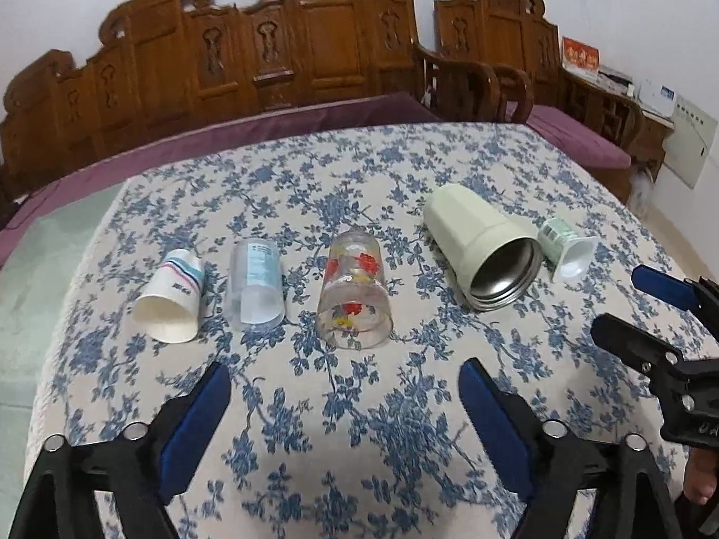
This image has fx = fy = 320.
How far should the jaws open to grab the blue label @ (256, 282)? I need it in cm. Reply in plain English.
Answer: A gripper closing on the blue label @ (256, 282) needs an opening of about 3.1 cm.
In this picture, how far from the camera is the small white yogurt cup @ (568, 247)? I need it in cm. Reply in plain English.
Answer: The z-distance from the camera to the small white yogurt cup @ (568, 247) is 29.9 cm.
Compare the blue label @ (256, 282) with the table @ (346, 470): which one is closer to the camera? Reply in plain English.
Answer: Of the table @ (346, 470) and the blue label @ (256, 282), the one nearer the lens is the table.
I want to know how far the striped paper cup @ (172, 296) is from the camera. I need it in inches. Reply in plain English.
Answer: The striped paper cup @ (172, 296) sits 10.6 in from the camera.
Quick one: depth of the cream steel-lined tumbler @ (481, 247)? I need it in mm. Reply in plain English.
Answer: From where the picture was taken, the cream steel-lined tumbler @ (481, 247) is about 266 mm away.
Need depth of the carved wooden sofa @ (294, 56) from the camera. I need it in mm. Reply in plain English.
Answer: From the lens, the carved wooden sofa @ (294, 56) is about 1032 mm away.
